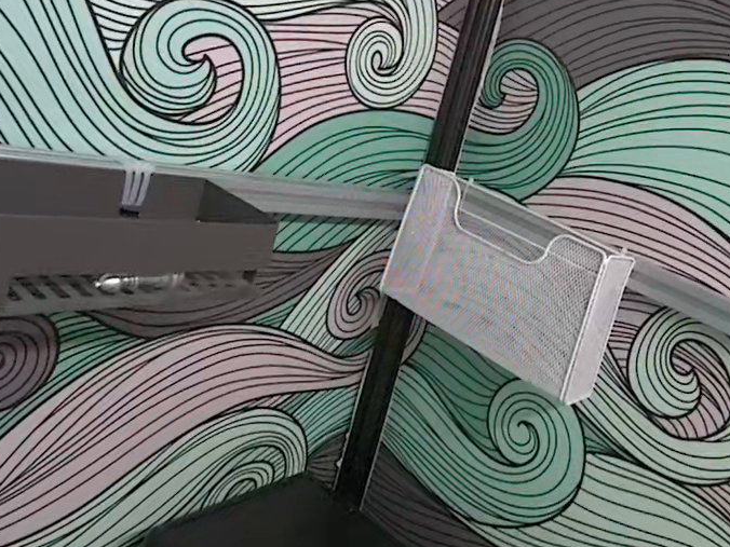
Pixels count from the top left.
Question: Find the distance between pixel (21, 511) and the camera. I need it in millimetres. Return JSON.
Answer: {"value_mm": 765}

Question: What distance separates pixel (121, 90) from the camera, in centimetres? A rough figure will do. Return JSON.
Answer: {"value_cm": 65}

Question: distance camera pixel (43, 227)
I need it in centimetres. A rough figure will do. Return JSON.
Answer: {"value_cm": 50}

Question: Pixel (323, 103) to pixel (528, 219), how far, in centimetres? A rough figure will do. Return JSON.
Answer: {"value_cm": 25}

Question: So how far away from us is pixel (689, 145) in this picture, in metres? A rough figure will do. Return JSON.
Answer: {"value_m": 0.69}

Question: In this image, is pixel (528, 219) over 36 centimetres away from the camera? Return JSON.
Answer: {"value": true}

